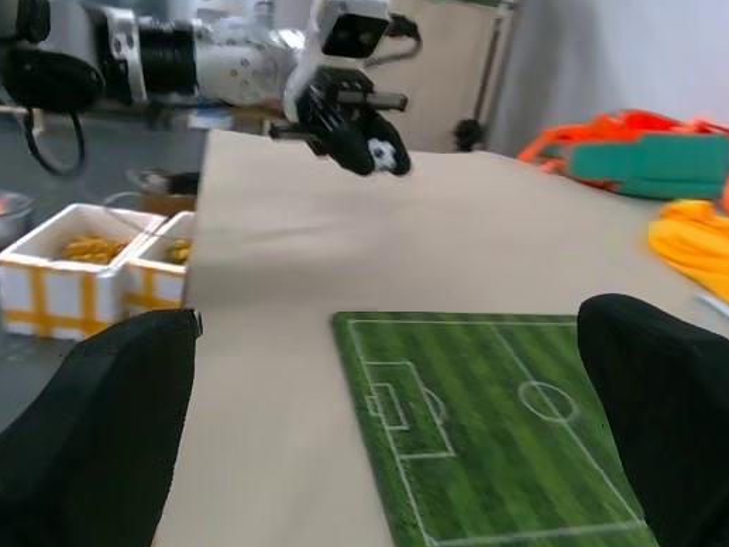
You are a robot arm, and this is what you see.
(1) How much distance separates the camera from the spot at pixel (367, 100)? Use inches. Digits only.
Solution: 16.6
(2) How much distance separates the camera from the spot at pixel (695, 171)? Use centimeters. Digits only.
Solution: 83.0
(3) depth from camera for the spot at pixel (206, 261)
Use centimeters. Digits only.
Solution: 43.3
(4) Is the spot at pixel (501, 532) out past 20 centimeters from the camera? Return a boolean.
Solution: True
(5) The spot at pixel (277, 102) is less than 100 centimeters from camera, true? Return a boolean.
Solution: True
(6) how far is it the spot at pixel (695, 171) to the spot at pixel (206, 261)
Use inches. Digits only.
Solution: 29.6
